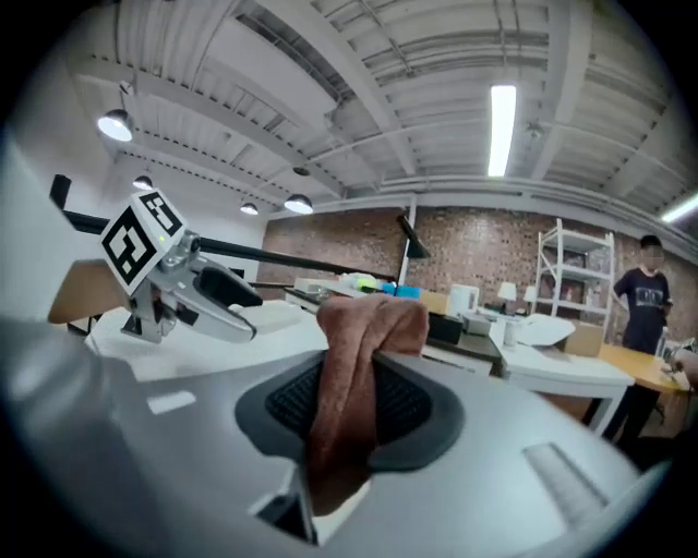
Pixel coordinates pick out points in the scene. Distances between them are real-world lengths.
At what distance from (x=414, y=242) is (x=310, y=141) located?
112.96 inches

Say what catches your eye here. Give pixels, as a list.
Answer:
- bunched brown cloth (365, 349)

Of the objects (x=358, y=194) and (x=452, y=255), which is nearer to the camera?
(x=452, y=255)

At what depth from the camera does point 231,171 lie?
3260 millimetres

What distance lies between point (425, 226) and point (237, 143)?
405.6 centimetres

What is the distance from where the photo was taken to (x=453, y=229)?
2.49 meters

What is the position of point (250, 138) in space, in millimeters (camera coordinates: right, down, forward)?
(-1622, -2195, 1980)

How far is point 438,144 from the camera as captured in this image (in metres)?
1.85

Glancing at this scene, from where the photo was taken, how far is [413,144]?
201.3 centimetres

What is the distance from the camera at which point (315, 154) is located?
2736mm

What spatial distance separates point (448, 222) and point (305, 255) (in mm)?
3591

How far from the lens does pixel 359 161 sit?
95.68 inches

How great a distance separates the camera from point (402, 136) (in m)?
1.81

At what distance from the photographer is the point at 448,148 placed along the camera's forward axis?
186.9cm

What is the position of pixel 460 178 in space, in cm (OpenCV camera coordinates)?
(167.8, -144.5, 200.5)

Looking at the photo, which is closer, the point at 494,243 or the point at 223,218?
the point at 494,243

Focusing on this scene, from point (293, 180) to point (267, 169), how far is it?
2.322 ft

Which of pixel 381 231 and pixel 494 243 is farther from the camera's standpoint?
pixel 381 231
